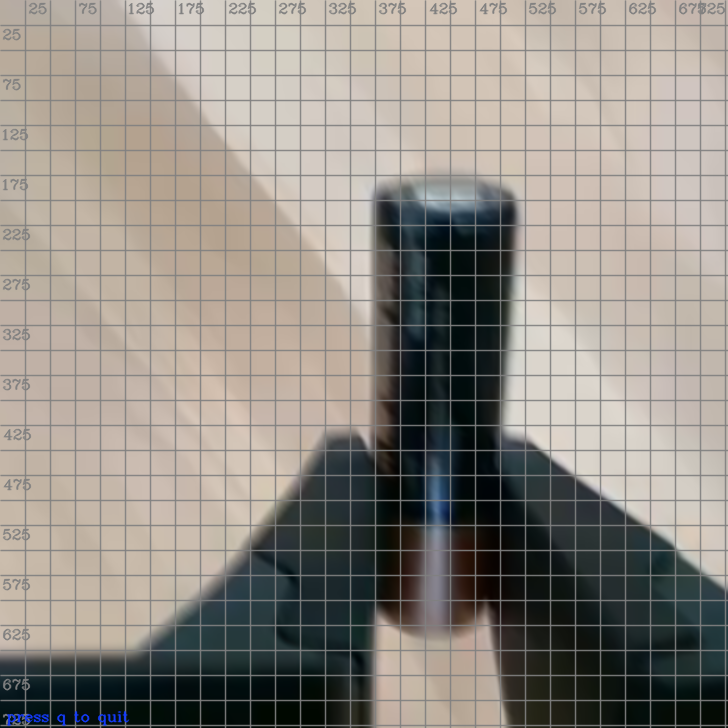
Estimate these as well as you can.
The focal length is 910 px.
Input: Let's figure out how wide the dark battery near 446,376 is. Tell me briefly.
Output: The width of the dark battery near 446,376 is 0.5 inches.
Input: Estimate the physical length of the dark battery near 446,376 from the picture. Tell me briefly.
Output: The actual length of the dark battery near 446,376 is close to 1.8 inches.
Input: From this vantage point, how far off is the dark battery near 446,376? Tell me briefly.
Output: Along the camera's viewing axis, the dark battery near 446,376 is 3.4 inches out.
